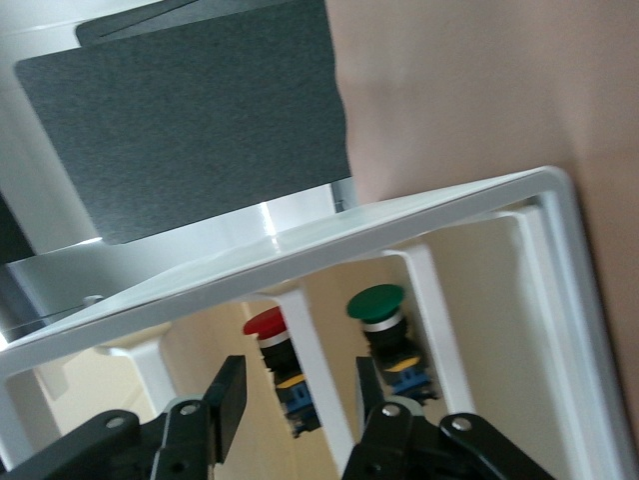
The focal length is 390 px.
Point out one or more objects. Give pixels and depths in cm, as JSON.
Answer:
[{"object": "white rib", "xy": [305, 345], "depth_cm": 18.7}]

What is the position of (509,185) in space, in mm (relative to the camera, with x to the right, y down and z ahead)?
(94, -30, 194)

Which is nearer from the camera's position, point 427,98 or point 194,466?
point 194,466

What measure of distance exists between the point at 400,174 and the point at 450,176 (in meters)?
0.108

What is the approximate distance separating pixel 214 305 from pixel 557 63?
8.00 inches

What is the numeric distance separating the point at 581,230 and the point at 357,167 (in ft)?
1.333

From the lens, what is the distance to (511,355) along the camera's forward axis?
27.0 cm

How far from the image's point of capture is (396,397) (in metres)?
0.129

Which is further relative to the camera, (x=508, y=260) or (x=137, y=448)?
(x=508, y=260)

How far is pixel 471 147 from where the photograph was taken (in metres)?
0.282

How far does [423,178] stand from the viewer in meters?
0.375

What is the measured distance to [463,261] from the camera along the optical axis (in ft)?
0.877

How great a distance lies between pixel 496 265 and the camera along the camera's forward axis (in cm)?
24.9

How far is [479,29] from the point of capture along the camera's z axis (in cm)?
23.6

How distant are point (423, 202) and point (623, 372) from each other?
0.141 m

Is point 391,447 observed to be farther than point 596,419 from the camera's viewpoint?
No

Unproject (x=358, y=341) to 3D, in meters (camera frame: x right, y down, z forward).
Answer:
(0.024, 0.065, 0.261)

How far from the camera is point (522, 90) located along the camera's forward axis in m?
0.217
